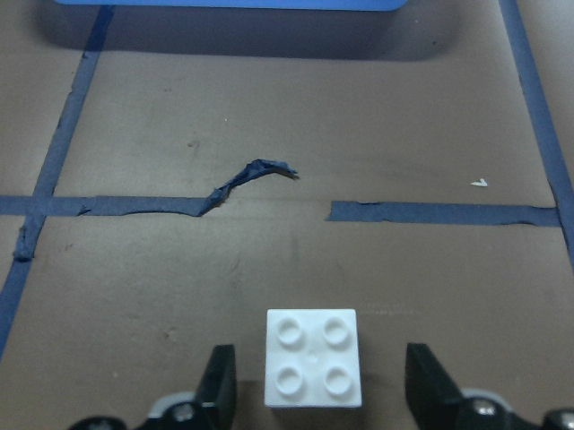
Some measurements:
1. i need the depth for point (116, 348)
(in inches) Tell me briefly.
From the lens, point (116, 348) is about 6.6 inches away.
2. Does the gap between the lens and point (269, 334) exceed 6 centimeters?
yes
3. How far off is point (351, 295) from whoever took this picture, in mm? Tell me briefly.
The depth of point (351, 295) is 173 millimeters.
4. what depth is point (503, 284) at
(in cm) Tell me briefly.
From the viewpoint of this photo, point (503, 284) is 17.2 centimeters away.
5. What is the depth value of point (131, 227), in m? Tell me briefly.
The depth of point (131, 227) is 0.190 meters.
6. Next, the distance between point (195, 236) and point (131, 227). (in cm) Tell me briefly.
The distance from point (195, 236) to point (131, 227) is 3.0 centimeters.
